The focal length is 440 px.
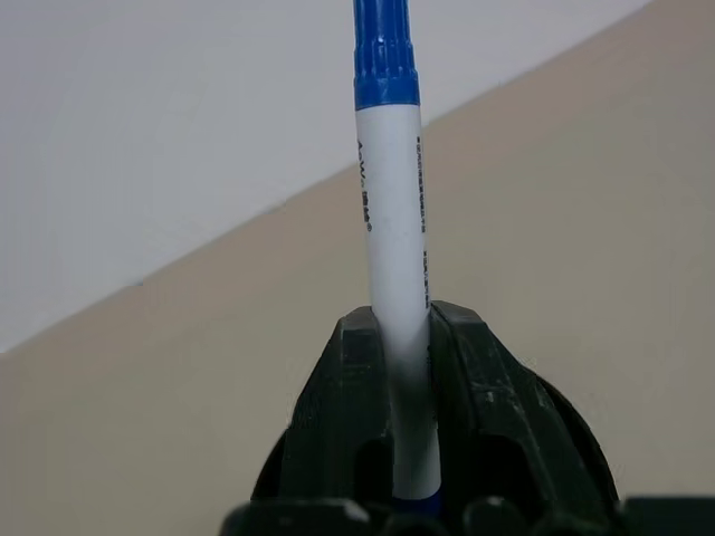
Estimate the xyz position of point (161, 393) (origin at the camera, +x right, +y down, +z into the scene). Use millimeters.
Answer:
(-153, 97, 343)

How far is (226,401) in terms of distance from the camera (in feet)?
1.01

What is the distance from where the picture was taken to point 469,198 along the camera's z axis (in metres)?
0.40

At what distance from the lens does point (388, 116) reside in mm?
85

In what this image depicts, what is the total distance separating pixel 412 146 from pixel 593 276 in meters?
0.24

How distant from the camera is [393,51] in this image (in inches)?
3.29

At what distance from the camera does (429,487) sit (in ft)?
0.31

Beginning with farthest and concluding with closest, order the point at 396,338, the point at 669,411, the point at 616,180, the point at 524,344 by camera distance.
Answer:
1. the point at 616,180
2. the point at 524,344
3. the point at 669,411
4. the point at 396,338

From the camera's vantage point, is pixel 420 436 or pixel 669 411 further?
pixel 669 411

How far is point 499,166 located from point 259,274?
254mm

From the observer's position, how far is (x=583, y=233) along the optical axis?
1.019 ft

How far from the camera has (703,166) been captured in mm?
320

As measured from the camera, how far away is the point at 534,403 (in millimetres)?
65

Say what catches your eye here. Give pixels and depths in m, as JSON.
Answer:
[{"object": "blue-capped marker", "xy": [391, 279], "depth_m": 0.089}]

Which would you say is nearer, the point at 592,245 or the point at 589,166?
the point at 592,245

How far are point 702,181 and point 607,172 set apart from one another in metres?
0.07

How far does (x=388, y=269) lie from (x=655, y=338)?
20.9 centimetres

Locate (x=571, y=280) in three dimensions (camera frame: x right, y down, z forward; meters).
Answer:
(0.138, 0.007, 0.282)
